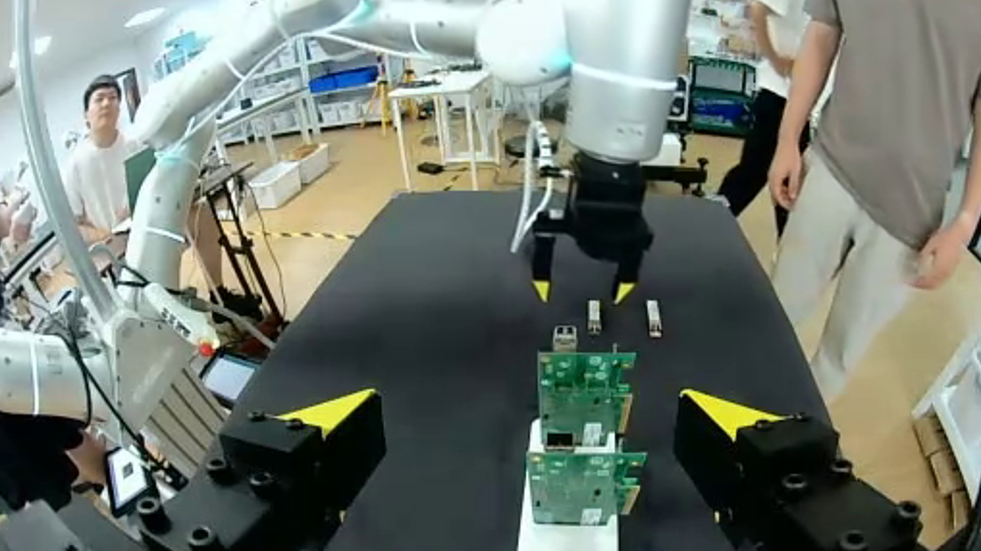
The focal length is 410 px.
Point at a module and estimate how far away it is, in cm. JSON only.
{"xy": [584, 392], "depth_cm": 27.7}
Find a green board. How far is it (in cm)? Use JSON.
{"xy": [581, 488], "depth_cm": 21.9}
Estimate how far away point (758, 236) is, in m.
2.010
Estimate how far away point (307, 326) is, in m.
0.486
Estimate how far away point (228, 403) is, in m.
0.783
